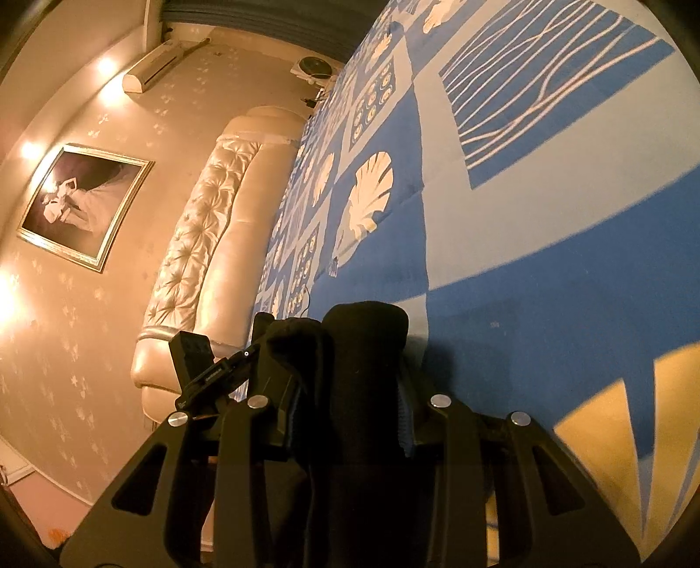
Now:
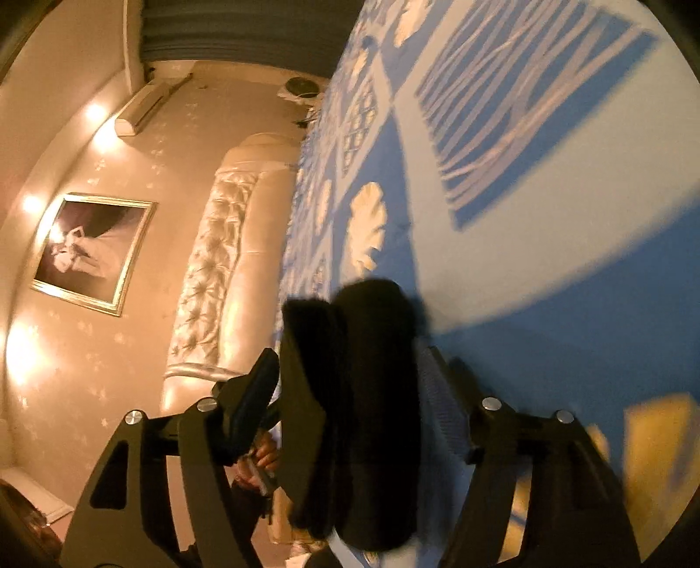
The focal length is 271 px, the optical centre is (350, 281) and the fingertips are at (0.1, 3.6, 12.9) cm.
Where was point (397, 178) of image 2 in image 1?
[409, 147]
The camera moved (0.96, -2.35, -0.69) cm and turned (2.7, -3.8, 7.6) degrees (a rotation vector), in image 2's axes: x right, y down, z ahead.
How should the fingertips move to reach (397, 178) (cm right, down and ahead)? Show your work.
Same point in image 1: (409, 147)
Lens distortion: too large to triangulate
Estimated depth ≈ 20.5 cm
Right of the camera ≈ 3.8 cm
Down from the camera ≈ -8.4 cm
Offset = (right, down, depth) - fingertips = (3.8, -8.4, 20.5) - (0.1, 3.6, 12.9) = (3.7, -12.0, 7.6) cm
If I closed now, would that point be between the fingertips? no
